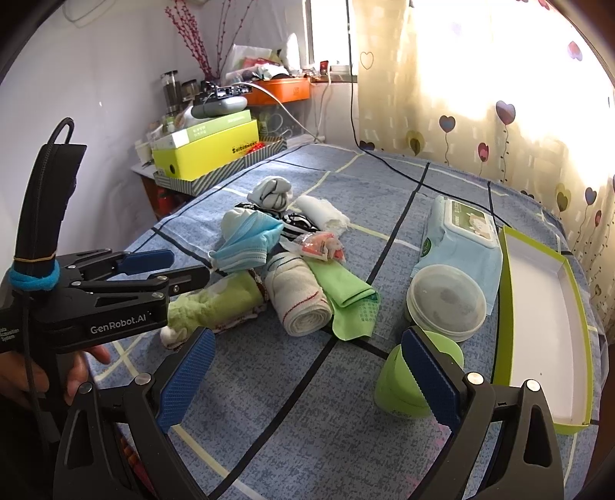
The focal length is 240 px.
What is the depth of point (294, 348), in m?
0.200
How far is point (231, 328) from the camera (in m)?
0.215
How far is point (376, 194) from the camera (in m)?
0.389
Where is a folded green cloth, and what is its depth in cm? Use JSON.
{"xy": [346, 296], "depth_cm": 21.6}
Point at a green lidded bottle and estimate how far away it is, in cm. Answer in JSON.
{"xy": [404, 380], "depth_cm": 11.8}
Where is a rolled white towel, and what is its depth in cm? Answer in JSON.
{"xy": [298, 300], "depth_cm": 18.7}
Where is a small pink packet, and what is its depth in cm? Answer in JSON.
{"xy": [321, 246], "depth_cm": 23.4}
